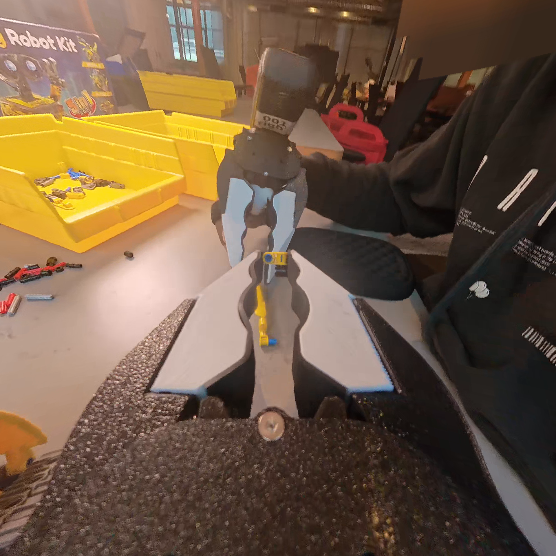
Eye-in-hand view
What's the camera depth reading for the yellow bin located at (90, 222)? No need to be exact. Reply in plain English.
Looking through the camera, the yellow bin located at (90, 222) is about 28 centimetres away.
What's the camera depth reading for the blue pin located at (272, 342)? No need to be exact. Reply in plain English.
Looking through the camera, the blue pin located at (272, 342) is about 22 centimetres away.
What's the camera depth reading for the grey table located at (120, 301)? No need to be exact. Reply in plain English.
Looking through the camera, the grey table located at (120, 301) is about 25 centimetres away.
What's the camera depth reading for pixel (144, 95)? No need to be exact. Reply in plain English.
Looking through the camera, pixel (144, 95) is about 83 centimetres away.
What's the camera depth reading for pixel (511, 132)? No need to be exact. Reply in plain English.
Looking through the camera, pixel (511, 132) is about 21 centimetres away.
